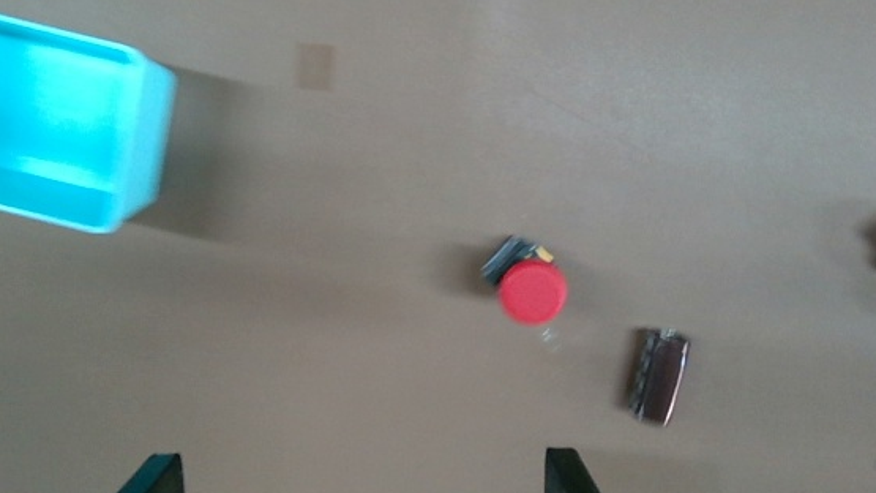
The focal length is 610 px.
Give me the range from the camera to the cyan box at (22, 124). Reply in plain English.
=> I'd estimate 0.418 meters.
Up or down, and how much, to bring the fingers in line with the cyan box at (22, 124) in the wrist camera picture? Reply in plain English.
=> Move 0.114 meters up.
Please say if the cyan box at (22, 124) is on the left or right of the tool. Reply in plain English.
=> Left, as far as I can tell.
